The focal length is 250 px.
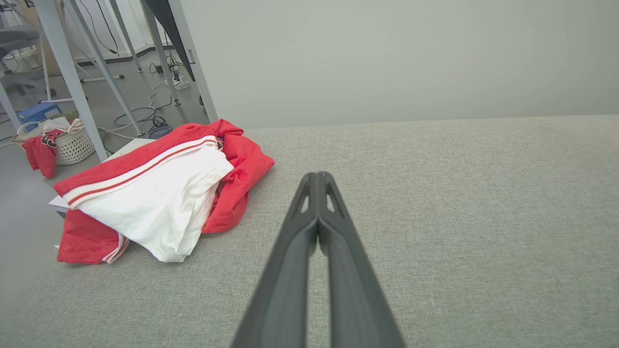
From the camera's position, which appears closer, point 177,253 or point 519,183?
point 177,253

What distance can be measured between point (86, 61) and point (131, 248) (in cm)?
309.5

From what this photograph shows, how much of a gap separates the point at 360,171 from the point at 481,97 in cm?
50.9

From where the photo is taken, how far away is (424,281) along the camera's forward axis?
0.22m

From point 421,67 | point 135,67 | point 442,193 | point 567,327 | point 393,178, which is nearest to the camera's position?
point 567,327

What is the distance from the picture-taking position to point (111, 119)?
1.45 metres

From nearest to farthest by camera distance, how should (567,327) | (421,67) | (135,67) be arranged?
(567,327) → (421,67) → (135,67)

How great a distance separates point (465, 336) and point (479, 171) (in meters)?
0.20

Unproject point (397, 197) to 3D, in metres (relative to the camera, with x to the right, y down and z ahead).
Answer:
(0.102, 0.027, 0.293)

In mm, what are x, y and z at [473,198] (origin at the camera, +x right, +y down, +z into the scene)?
(184, 28, 282)

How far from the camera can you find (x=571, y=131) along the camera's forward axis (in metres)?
0.38

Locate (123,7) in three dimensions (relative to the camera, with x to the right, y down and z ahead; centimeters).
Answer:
(-187.9, -167.3, 235.0)

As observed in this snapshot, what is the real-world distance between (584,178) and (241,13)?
0.66 meters

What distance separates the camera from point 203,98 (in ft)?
2.27

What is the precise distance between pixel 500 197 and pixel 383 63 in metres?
0.43

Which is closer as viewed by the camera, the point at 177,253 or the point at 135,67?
the point at 177,253

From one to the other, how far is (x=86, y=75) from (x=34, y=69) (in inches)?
14.39

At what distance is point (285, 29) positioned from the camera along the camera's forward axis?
55.8 centimetres

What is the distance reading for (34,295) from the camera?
0.823ft

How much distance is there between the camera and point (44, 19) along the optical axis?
0.68 m

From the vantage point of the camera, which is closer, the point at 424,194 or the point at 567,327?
the point at 567,327

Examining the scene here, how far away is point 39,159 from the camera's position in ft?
3.20

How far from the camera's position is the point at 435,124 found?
43.6 centimetres
